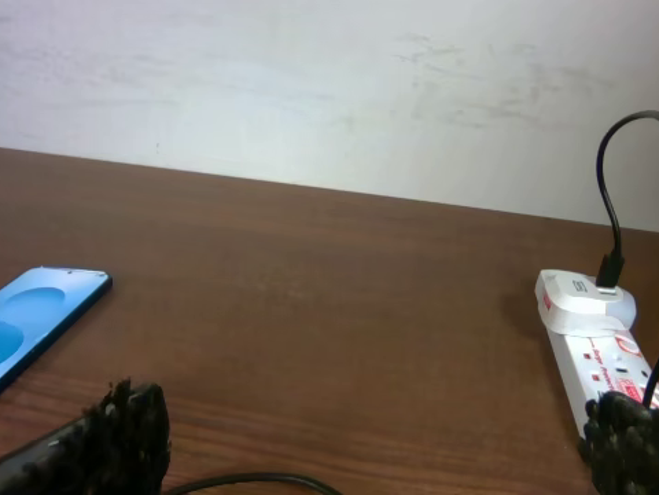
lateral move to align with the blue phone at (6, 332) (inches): left by 10.8
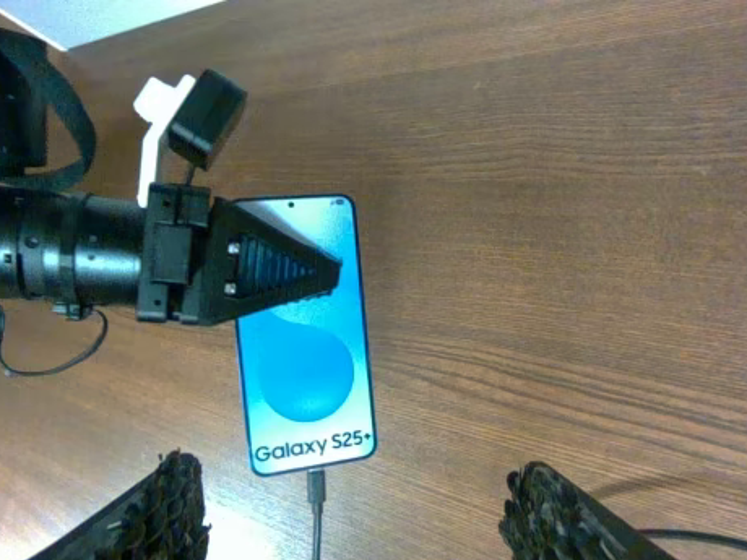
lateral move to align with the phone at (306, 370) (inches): left by 1.3
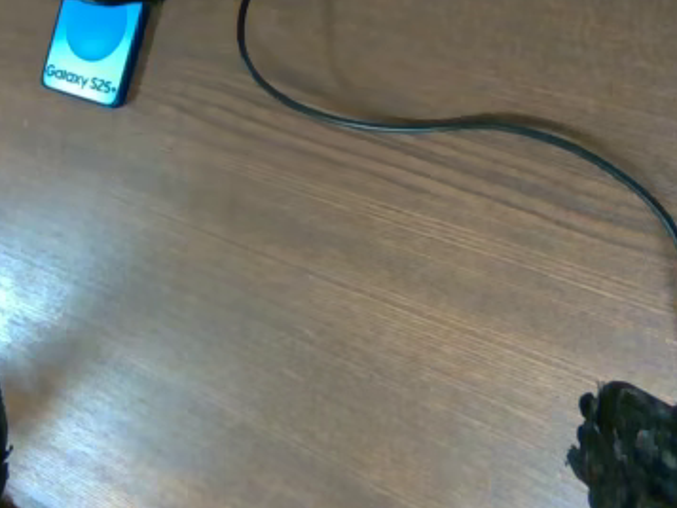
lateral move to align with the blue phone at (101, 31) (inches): left by 5.8
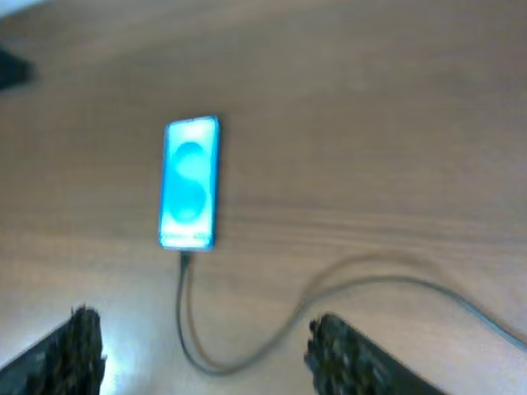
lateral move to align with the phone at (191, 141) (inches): left by 1.1
